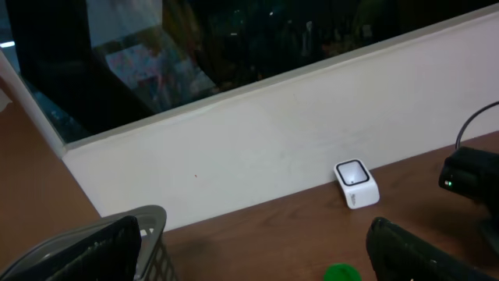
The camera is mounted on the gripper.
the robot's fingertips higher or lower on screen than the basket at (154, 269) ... higher
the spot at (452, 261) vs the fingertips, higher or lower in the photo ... lower
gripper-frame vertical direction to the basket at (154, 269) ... down
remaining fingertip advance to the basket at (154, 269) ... 19 centimetres
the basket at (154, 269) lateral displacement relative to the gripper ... 15 centimetres left
